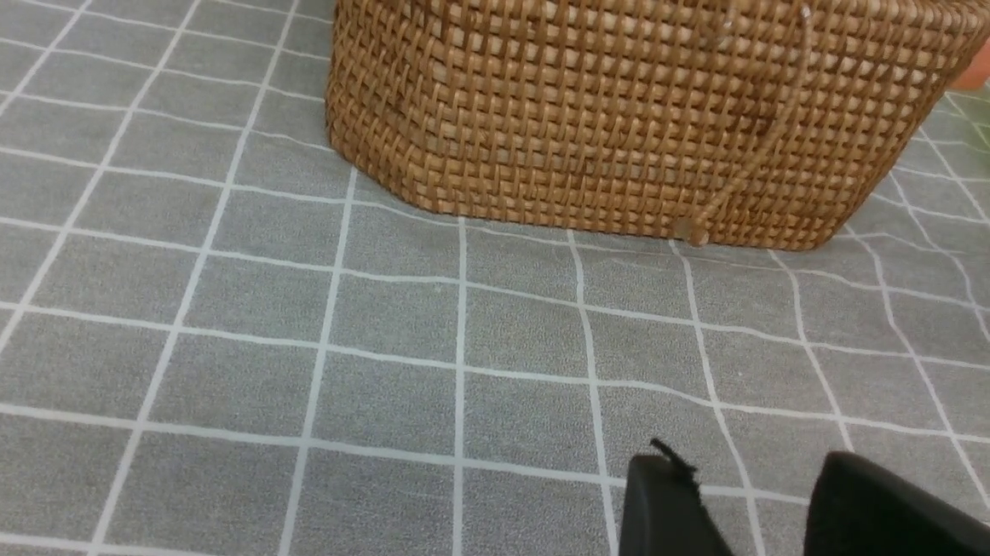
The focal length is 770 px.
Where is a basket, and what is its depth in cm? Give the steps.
Location: (700, 122)
Edges: (327, 125), (918, 125)
Span in the image = 918 - 327 = 591 px
Physical span ~ 24.8 cm
Distance from the camera = focal length * physical span / span in the image = 770 * 24.8 / 591 = 32.3 cm
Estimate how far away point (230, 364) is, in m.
0.257
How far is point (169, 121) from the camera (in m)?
0.343
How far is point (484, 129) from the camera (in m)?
0.304
